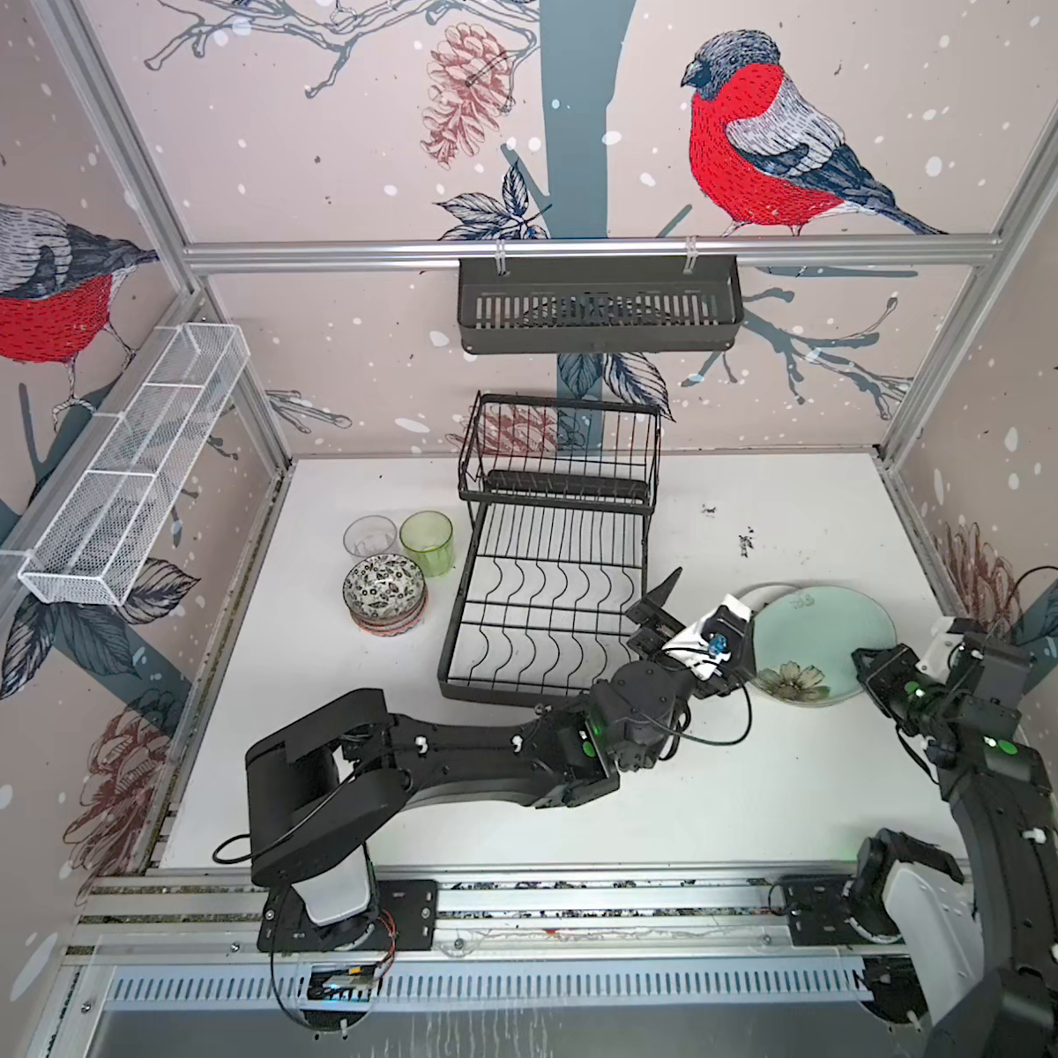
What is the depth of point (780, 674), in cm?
87.0
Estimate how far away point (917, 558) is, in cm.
109.4
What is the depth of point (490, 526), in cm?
109.5
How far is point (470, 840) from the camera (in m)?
0.803
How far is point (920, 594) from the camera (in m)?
1.033
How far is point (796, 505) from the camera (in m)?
1.150
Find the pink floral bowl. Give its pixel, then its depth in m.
(391, 586), 0.991 m
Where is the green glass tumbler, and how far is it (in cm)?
(425, 533), 102.3 cm
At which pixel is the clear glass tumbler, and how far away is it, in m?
(379, 535), 1.057 m
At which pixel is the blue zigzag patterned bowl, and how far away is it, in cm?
(406, 630), 95.0 cm
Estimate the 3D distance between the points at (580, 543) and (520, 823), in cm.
43.0
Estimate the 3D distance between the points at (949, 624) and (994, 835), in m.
0.305
